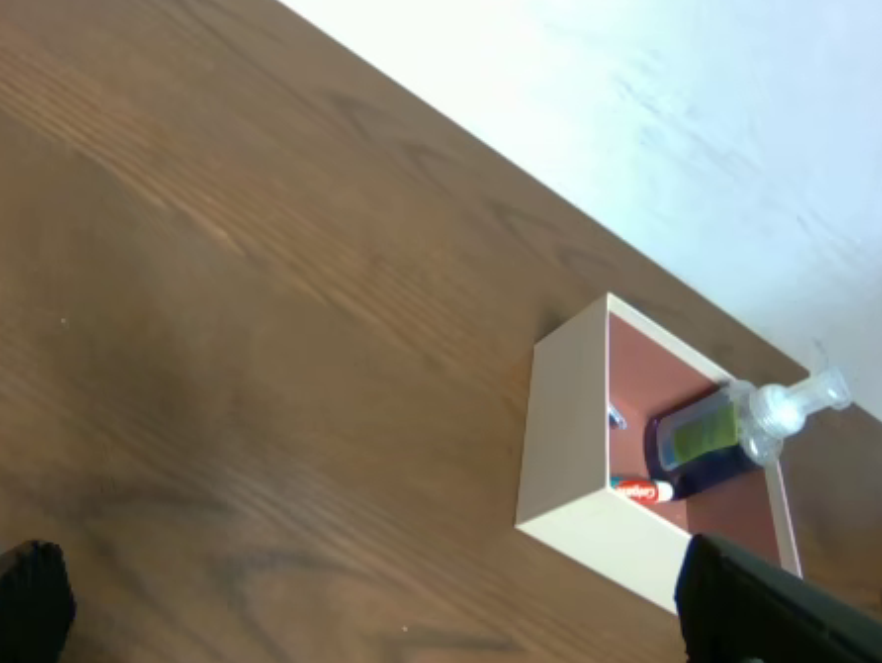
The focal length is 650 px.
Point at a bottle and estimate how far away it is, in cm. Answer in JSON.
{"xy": [716, 438], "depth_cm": 52.6}
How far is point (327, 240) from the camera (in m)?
0.53
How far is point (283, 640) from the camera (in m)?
0.36
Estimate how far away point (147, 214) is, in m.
0.46
